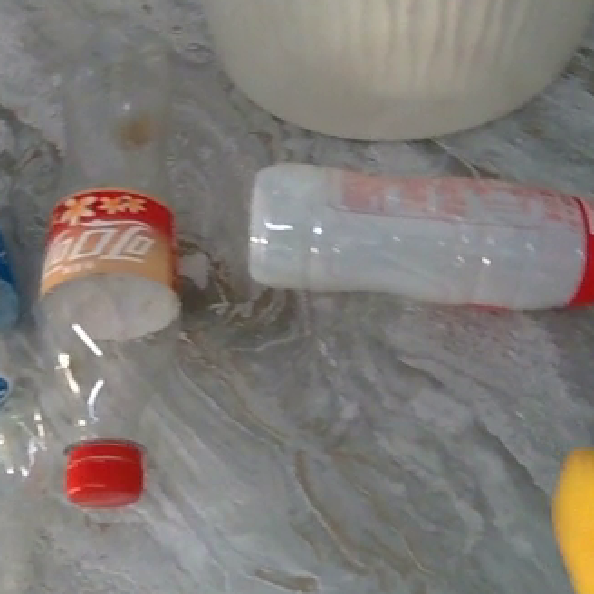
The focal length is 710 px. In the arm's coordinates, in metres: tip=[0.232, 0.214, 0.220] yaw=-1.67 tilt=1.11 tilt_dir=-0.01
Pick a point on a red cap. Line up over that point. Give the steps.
Red cap: pixel (107, 468)
Where the gripper would land: below the image
Offset right in the image ≈ -0.068 m
Offset up in the image ≈ 0.062 m
Image right, in the arm's axes = (cos(yaw), sin(yaw)) = (cos(-1.67), sin(-1.67)) = (-0.099, -0.995)
Image up, in the arm's axes = (-sin(yaw), cos(yaw)) = (0.995, -0.099)
Move = offset right · image right + offset up · image up = -0.068 · (-0.099, -0.995) + 0.062 · (0.995, -0.099) = (0.068, 0.062) m
Target = tip + move = (0.232, 0.214) + (0.068, 0.062) = (0.300, 0.276) m
Length of the move = √(0.068² + 0.062²) = 0.092 m
Lined up before moving (within 0.02 m)? 0.092 ≥ 0.02, so no
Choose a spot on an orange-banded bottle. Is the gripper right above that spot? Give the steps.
Orange-banded bottle: pixel (111, 305)
Where the gripper would land: below the image
Offset right in the image ≈ -0.068 m
Offset up in the image ≈ 0.126 m
Image right, in the arm's axes = (cos(yaw), sin(yaw)) = (cos(-1.67), sin(-1.67)) = (-0.099, -0.995)
Image up, in the arm's axes = (-sin(yaw), cos(yaw)) = (0.995, -0.099)
Move = offset right · image right + offset up · image up = -0.068 · (-0.099, -0.995) + 0.126 · (0.995, -0.099) = (0.132, 0.055) m
Target = tip + move = (0.232, 0.214) + (0.132, 0.055) = (0.364, 0.269) m
Length of the move = √(0.132² + 0.055²) = 0.143 m
Lined up (within 0.02 m)? 0.143 ≥ 0.02, so no
